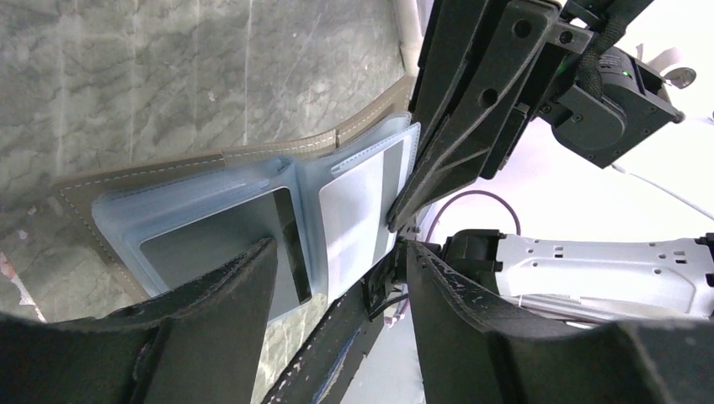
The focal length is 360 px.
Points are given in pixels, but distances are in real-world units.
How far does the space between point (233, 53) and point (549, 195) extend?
64.0 centimetres

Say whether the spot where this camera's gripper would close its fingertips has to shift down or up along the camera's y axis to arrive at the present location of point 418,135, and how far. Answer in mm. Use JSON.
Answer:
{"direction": "up", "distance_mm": 49}

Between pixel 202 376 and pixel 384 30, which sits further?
pixel 384 30

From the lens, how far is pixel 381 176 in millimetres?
163

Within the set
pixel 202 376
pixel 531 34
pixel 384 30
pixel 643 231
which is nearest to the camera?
pixel 202 376

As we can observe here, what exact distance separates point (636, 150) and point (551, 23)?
0.190 meters

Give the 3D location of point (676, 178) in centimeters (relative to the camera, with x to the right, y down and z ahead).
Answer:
(25.6, -2.0, 28.7)

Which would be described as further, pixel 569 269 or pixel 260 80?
pixel 569 269

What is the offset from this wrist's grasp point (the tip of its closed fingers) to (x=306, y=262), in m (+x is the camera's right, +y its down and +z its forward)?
(-0.017, 0.010, 0.021)

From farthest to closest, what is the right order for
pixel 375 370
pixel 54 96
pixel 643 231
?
pixel 643 231 > pixel 375 370 > pixel 54 96

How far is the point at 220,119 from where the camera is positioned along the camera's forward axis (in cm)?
21.5

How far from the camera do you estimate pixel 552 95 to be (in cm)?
25.0

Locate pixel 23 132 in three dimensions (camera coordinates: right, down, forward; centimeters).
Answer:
(-12.1, -2.6, 13.1)

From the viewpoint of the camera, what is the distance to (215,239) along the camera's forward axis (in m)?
0.139

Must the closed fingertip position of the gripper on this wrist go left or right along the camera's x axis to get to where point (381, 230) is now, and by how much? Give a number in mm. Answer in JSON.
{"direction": "right", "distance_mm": 19}

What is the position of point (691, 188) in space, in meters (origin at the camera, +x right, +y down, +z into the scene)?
(0.268, -0.012, 0.287)

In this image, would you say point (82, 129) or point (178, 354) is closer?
point (178, 354)

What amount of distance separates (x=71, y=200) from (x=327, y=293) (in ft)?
0.385

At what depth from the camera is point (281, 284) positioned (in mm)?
166

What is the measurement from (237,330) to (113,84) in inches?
5.03

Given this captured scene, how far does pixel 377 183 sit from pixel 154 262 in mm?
94

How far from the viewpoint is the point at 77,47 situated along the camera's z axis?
14.4 cm

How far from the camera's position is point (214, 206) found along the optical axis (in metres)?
0.134

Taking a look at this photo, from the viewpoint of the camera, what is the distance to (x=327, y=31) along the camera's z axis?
315mm

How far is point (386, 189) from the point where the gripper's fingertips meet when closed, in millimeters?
39

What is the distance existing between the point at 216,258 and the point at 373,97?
1.046 feet

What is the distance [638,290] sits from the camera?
367 millimetres
